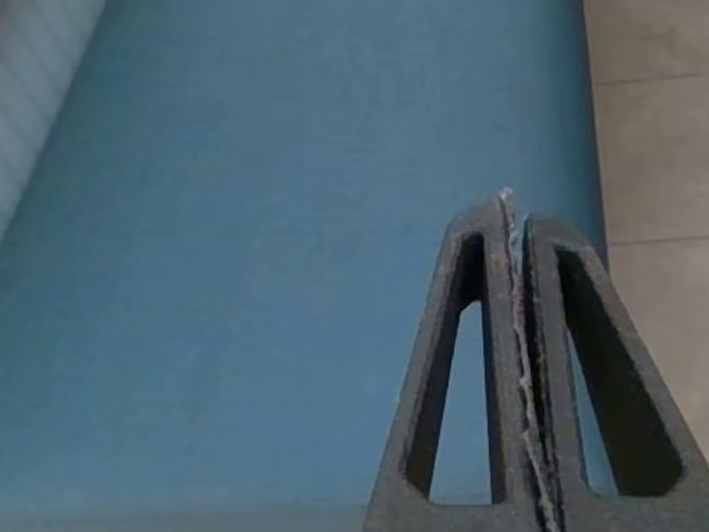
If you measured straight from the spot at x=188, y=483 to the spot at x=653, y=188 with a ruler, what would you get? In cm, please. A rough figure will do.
Approx. 80 cm
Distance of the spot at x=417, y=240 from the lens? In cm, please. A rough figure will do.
Approx. 72 cm
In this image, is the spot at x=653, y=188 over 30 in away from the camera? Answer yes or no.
Yes
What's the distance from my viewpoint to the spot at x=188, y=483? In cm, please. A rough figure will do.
Approx. 64 cm
